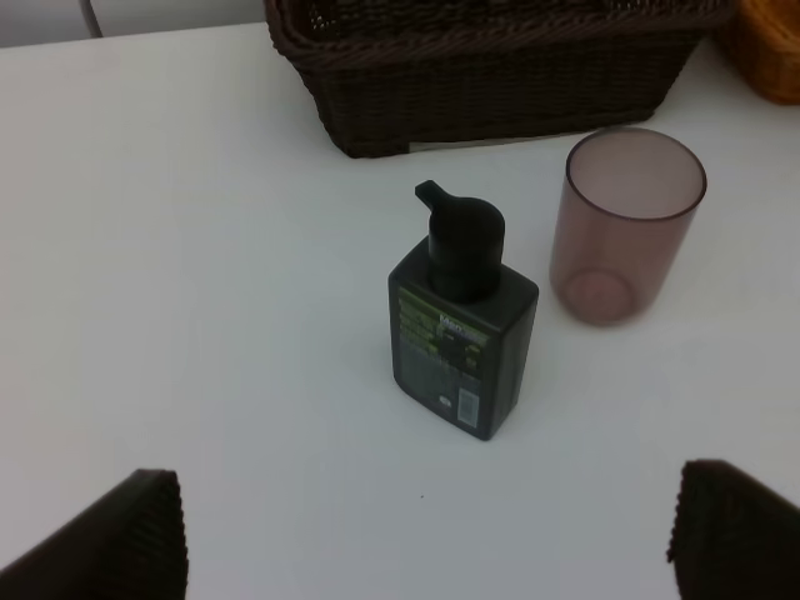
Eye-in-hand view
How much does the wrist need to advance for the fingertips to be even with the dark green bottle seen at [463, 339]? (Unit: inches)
7.8 in in the pointing direction.
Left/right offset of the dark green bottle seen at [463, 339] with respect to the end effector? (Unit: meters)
0.023 m to the right to line up with the dark green bottle seen at [463, 339].
